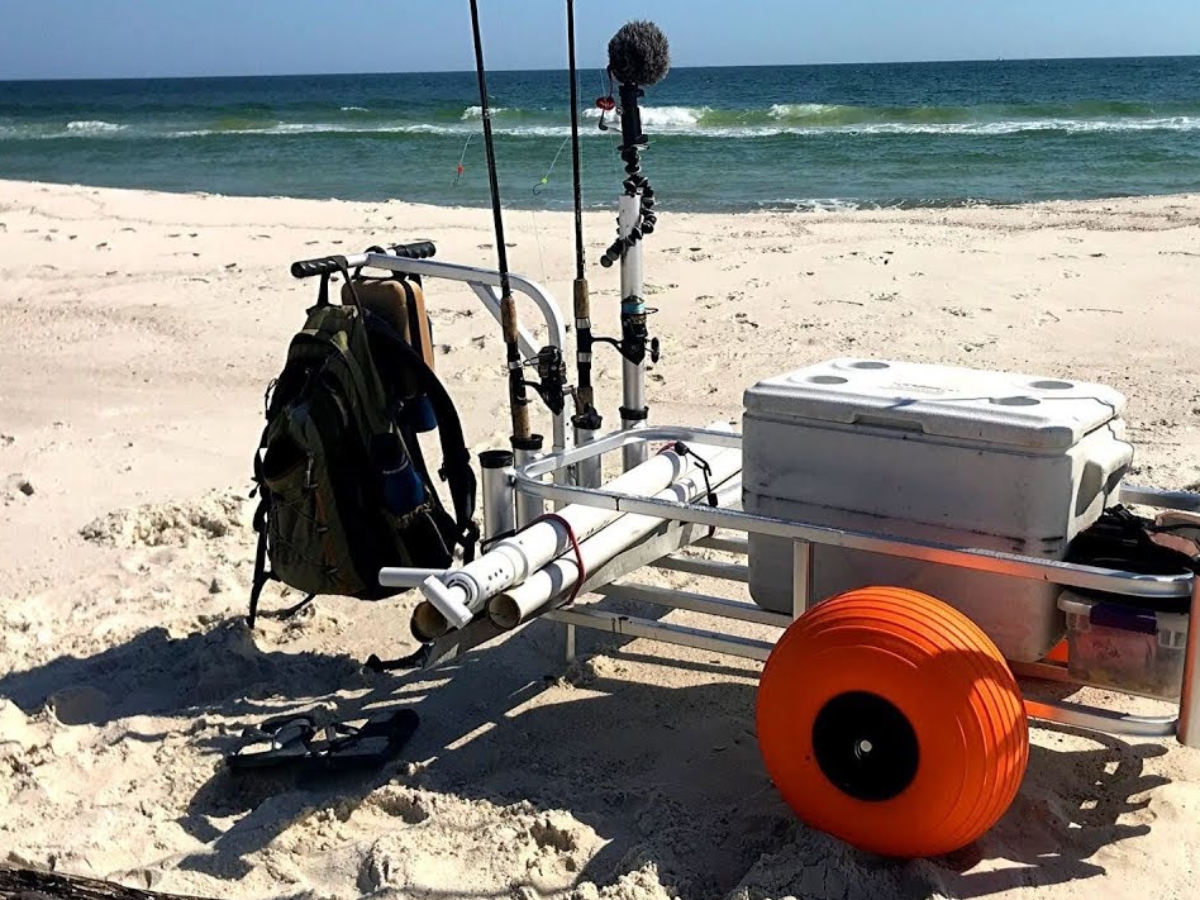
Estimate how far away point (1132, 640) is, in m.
3.328
